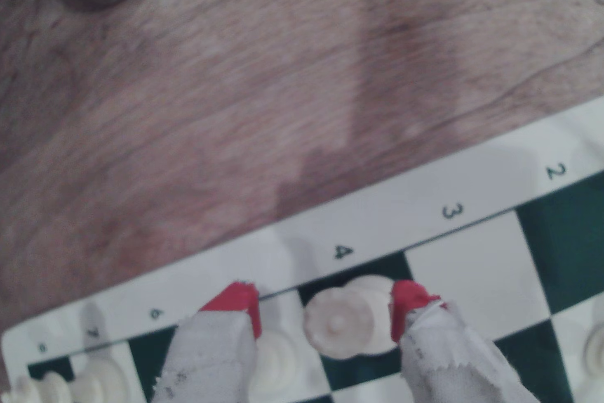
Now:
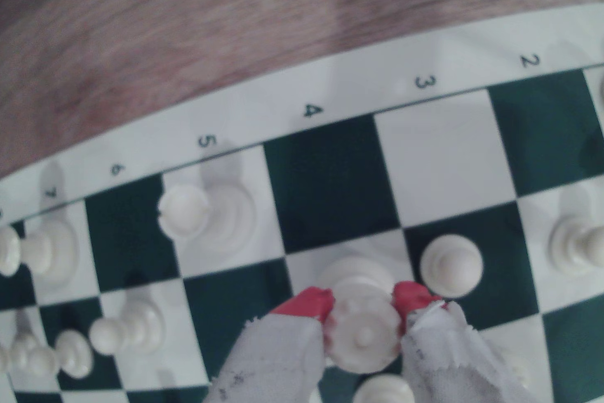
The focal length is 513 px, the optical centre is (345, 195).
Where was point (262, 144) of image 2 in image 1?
[297, 289]
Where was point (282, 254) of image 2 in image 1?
[329, 391]
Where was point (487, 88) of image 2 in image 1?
[516, 209]
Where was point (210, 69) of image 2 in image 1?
[236, 213]
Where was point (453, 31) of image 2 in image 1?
[476, 150]
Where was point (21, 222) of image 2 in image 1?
[67, 358]
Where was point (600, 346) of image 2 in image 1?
out of view
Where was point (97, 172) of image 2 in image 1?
[136, 315]
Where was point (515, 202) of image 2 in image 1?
[549, 320]
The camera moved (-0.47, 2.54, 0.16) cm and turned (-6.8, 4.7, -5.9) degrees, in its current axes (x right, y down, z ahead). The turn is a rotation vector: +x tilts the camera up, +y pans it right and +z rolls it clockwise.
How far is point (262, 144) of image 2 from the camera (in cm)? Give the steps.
Same point in image 1: (297, 289)
Lens distortion: small
Corrected for the turn = (297, 289) rotated by (6.8, -4.7, 5.9) degrees = (249, 220)
Parallax in y = 220 - 144 = 76 px
Pixels from centre = 220 - 195 = 25 px
Depth = (focal length * move down - pixels from centre * move ahead) / parallax = (513 * 2.54 - 25 * 0.16) / 76 = (1303.02 - 4) / 76 = 1299.02 / 76 = 17.1 cm
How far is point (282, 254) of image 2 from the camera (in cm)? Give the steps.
Same point in image 1: (329, 391)
Lens distortion: too large to triangulate
Depth ≈ 16.1 cm
